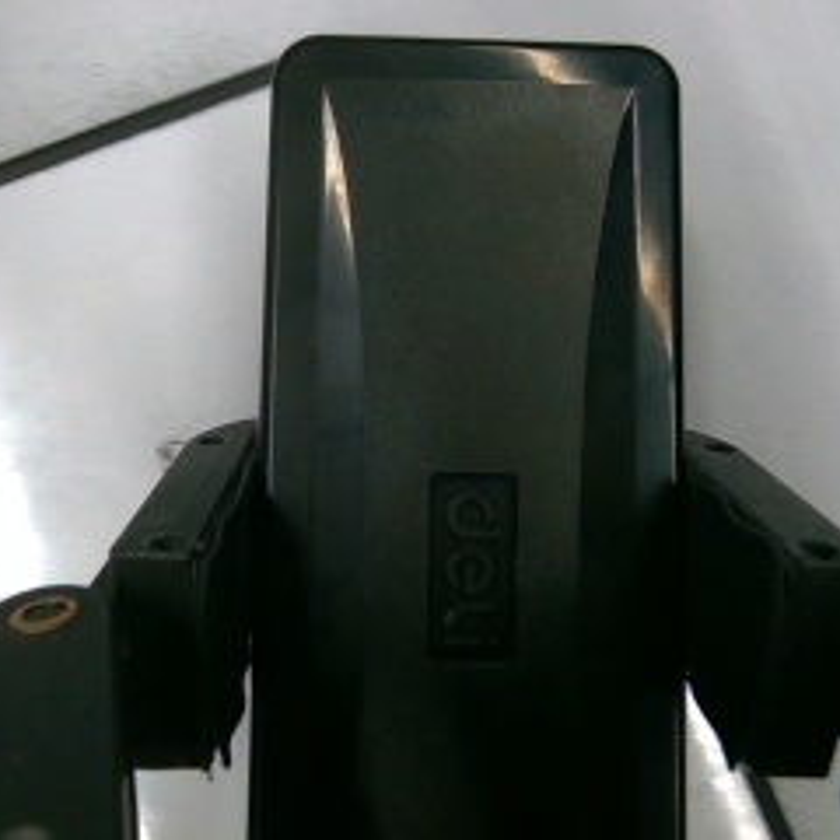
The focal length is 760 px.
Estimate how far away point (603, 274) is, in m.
0.077
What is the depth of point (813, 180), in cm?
12.9
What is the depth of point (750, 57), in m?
0.130
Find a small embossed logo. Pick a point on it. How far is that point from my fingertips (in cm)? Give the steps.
Where the fingertips would meet: pixel (437, 464), depth ~ 11.2 cm
Small embossed logo: pixel (474, 498), depth ~ 7.5 cm
Forward = object depth - fingertip depth = 7.5 - 11.2 = -3.7 cm
Right of the fingertips ~ 0.1 cm
Down from the fingertips ~ 0.1 cm
Total distance = sqrt(forward**2 + right**2 + down**2) = sqrt((-3.7)**2 + 0.1**2 + 0.1**2) = 3.7 cm
